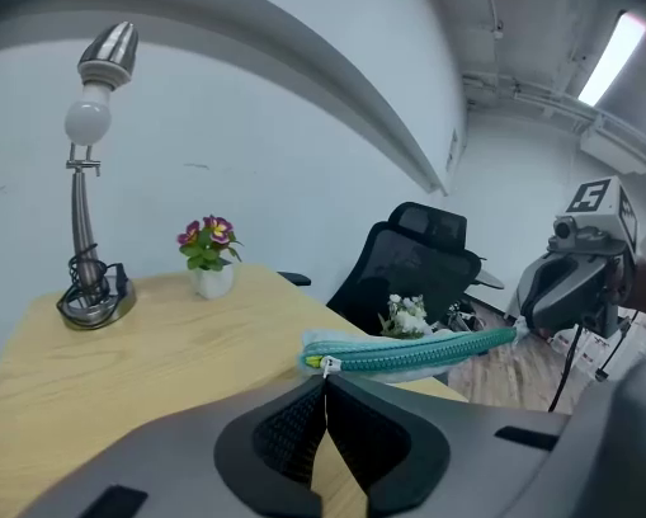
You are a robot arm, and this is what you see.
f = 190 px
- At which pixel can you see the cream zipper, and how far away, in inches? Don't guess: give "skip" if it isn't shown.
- skip
